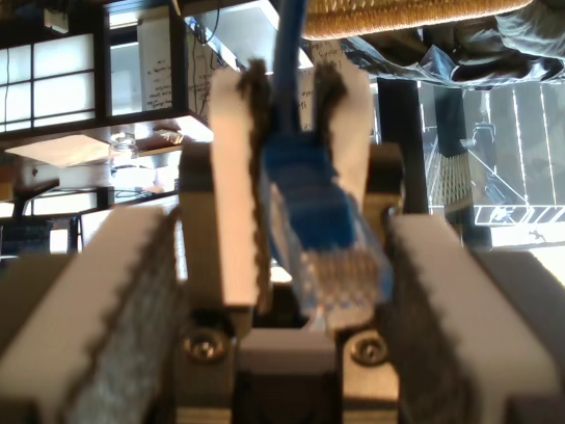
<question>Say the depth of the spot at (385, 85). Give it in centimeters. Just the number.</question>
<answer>254.0</answer>
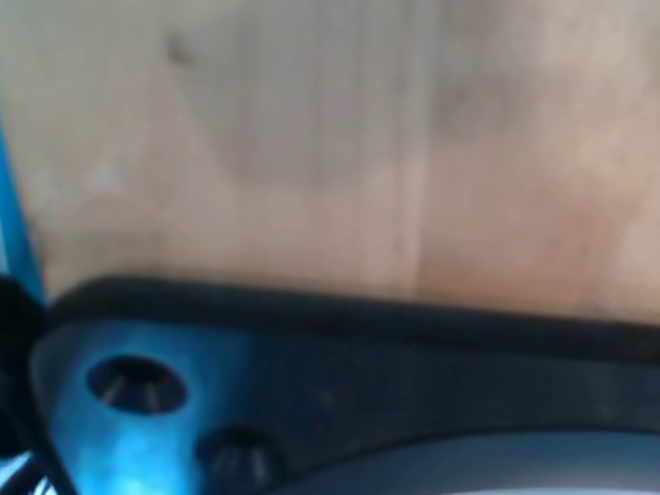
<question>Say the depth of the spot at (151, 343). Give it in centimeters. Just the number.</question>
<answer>13.5</answer>
